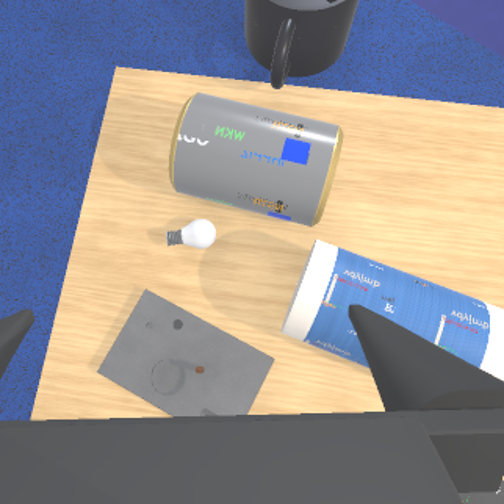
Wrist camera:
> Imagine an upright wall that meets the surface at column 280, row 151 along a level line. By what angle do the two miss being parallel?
80°
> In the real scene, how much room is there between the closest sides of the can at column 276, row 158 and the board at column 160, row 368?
7.5 cm
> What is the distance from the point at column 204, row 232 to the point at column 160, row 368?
10.2 cm
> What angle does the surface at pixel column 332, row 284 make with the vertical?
86°
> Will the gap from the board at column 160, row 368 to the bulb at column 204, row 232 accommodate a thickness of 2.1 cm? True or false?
True
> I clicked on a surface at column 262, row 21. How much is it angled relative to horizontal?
90°
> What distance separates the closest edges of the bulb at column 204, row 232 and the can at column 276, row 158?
1.5 cm
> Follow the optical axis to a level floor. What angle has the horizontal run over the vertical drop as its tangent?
14°
